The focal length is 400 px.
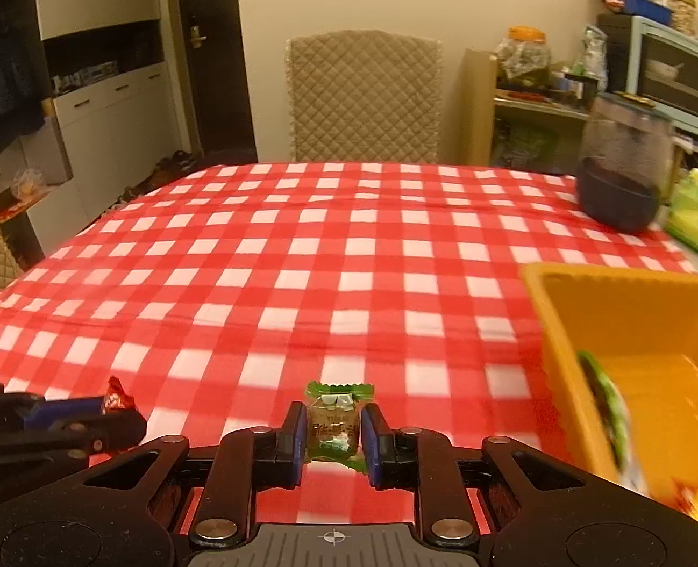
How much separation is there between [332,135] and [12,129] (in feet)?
5.78

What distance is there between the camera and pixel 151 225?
450 millimetres

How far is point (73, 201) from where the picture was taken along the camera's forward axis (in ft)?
5.97

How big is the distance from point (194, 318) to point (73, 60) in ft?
8.22

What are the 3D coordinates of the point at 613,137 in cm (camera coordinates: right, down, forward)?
(30.4, -17.5, 36.9)

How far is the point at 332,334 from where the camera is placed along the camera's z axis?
28.6cm

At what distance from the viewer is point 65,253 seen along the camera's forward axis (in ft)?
1.37

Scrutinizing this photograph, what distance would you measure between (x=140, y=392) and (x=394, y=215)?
0.993ft

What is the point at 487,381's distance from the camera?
0.806 ft

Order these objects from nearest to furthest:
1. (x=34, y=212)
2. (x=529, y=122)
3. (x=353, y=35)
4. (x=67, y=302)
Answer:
1. (x=67, y=302)
2. (x=353, y=35)
3. (x=529, y=122)
4. (x=34, y=212)

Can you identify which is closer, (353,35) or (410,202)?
(410,202)

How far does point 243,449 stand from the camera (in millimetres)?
82

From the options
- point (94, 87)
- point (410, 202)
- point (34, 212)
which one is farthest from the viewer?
point (94, 87)

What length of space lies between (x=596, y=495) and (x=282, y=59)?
4.579 feet

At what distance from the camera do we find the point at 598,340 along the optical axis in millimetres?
246

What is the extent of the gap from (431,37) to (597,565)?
1.33m

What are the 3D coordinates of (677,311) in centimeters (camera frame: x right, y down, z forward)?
(25.4, 1.5, 23.4)

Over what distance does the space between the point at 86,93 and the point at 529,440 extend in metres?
2.52

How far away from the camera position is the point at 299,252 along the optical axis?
38.0 centimetres

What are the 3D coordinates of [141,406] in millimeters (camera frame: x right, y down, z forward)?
(-139, 80, 234)

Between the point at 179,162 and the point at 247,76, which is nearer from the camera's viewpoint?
the point at 247,76

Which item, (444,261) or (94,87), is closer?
(444,261)

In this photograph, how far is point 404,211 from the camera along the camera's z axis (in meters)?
0.43
